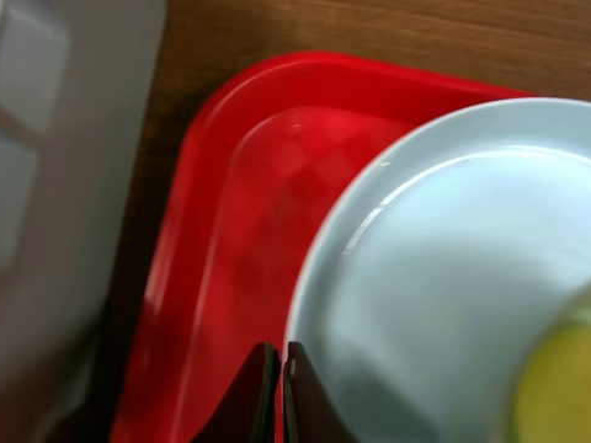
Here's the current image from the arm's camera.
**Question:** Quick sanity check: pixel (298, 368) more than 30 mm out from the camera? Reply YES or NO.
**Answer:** YES.

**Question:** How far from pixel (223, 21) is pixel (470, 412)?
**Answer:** 172 mm.

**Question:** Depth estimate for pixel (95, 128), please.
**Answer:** 111 mm.

